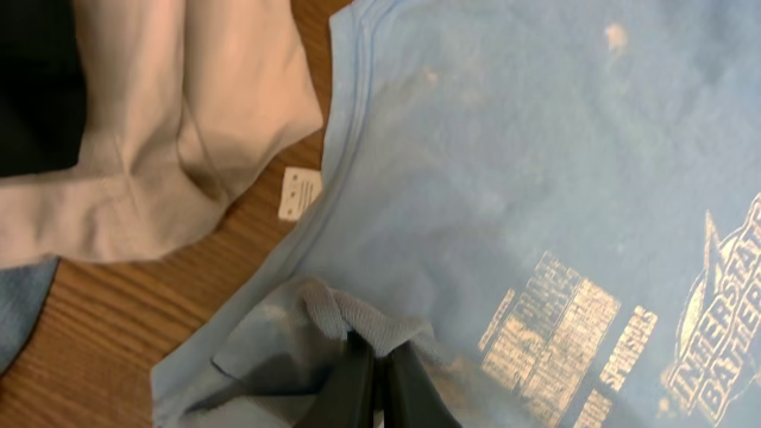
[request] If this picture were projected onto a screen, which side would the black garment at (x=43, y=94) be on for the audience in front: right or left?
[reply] left
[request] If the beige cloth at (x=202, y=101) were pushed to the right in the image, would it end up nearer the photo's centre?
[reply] yes
